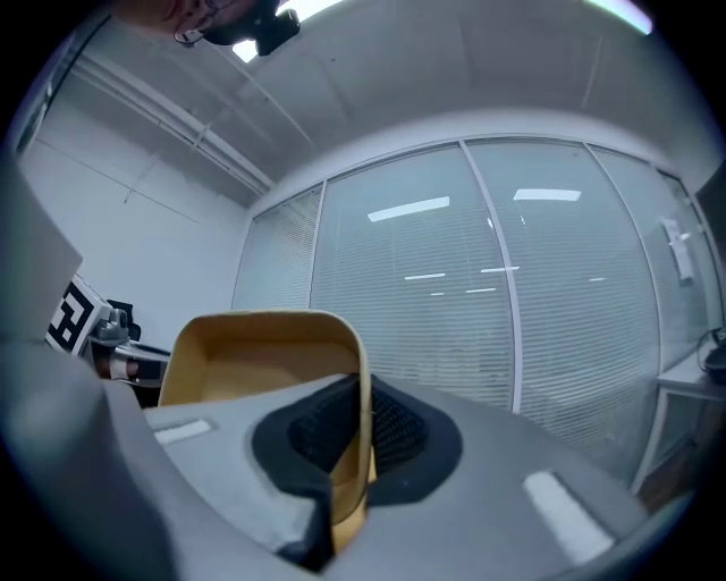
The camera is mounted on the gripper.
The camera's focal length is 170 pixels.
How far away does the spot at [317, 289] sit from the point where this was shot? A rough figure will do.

The camera is 108 centimeters from the spot at [317, 289].

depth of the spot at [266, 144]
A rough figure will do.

Maybe 174 centimeters.

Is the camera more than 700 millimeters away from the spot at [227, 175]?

Yep

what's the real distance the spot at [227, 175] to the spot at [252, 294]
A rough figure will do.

The distance is about 175 centimeters.

